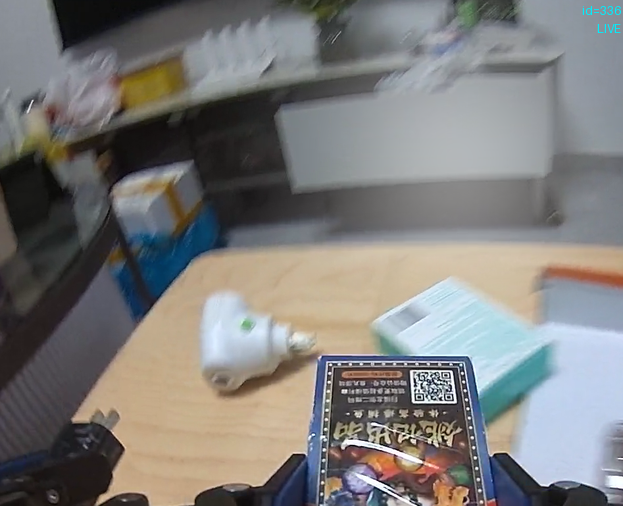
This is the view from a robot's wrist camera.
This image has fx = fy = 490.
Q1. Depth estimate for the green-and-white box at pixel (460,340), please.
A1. 0.289 metres

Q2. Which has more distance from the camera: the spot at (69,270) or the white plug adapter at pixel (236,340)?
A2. The spot at (69,270)

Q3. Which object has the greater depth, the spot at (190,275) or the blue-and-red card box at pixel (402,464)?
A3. The spot at (190,275)

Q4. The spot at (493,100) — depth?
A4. 0.991 metres

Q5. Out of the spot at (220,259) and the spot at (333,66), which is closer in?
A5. The spot at (220,259)

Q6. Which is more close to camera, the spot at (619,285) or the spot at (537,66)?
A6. The spot at (619,285)

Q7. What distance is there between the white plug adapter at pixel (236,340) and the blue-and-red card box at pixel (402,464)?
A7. 0.224 metres

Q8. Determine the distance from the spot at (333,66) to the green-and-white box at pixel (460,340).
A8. 1.089 metres

